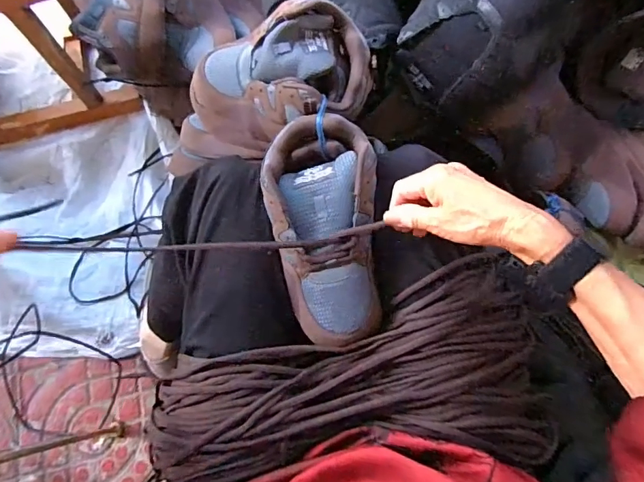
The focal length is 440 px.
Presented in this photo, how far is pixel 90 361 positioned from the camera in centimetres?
77.0

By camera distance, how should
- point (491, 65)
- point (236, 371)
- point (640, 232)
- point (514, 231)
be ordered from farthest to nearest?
point (640, 232)
point (491, 65)
point (236, 371)
point (514, 231)

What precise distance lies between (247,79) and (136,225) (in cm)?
41.3

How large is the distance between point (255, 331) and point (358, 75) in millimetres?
281

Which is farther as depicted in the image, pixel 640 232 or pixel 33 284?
pixel 33 284

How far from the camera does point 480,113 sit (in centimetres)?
57.5

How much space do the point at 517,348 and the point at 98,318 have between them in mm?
667

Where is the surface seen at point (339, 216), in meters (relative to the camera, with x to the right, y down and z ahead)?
(0.016, -0.022, 0.406)

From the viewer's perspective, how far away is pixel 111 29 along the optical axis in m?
0.633

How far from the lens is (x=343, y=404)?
1.329ft

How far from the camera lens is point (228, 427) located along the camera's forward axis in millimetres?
378

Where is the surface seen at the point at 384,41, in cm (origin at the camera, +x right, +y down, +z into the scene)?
(8.0, -25.6, 56.1)

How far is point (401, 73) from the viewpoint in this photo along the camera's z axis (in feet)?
1.878

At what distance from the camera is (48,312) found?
73.6 centimetres

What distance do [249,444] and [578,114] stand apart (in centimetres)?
63.1

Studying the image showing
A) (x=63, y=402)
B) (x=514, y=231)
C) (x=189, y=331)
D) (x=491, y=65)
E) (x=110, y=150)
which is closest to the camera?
(x=514, y=231)

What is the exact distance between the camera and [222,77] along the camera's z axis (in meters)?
0.501

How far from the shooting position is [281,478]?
14.89 inches

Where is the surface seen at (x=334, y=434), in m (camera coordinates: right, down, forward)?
(0.011, 0.173, 0.402)

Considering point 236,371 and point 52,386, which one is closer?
point 236,371

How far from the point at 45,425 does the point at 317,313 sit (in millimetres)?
596

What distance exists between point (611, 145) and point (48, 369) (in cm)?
97.2
